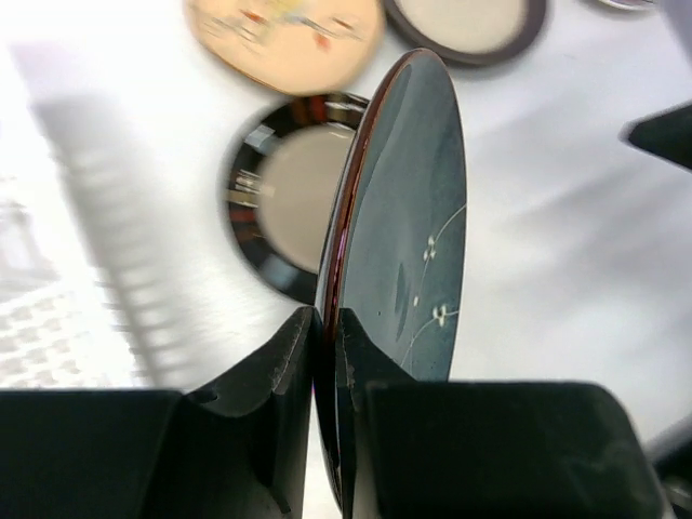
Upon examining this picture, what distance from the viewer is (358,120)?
0.44 meters

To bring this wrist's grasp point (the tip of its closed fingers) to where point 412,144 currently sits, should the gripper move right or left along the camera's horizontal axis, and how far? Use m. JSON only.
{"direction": "right", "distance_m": 0.039}

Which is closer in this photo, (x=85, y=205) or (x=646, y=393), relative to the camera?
(x=85, y=205)

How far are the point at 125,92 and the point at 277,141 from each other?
0.16 metres

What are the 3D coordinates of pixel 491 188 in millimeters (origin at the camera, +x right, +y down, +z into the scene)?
(171, -88, 480)

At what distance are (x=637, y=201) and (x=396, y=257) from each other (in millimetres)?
466

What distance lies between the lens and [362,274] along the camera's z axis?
17.7 centimetres

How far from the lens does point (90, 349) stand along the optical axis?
1.200 ft

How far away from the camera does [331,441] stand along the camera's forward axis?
0.385 ft

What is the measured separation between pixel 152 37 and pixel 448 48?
1.060 ft

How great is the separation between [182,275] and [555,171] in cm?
43.6

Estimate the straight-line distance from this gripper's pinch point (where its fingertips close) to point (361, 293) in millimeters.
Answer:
32

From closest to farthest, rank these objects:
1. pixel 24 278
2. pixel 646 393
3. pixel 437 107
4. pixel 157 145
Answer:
pixel 437 107 → pixel 24 278 → pixel 157 145 → pixel 646 393

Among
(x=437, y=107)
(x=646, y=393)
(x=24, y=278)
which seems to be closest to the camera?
(x=437, y=107)

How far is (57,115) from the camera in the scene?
15.78 inches

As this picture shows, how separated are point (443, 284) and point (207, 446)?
234 millimetres

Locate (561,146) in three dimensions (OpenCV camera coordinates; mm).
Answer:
(267, -145, 508)

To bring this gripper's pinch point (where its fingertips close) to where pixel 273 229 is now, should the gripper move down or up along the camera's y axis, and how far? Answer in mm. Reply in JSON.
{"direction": "up", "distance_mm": 52}

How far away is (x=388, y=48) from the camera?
1.586ft

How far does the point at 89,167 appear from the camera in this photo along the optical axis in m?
0.40

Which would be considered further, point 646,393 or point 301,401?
point 646,393

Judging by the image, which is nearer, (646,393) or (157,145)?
(157,145)

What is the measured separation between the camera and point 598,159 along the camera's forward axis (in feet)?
1.69

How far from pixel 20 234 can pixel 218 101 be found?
223 millimetres

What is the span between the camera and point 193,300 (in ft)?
1.31

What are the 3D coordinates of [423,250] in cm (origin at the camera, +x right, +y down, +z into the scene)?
(4.5, -0.9, 23.5)

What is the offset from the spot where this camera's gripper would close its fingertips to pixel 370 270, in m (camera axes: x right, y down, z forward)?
(0.018, -0.015, 0.035)
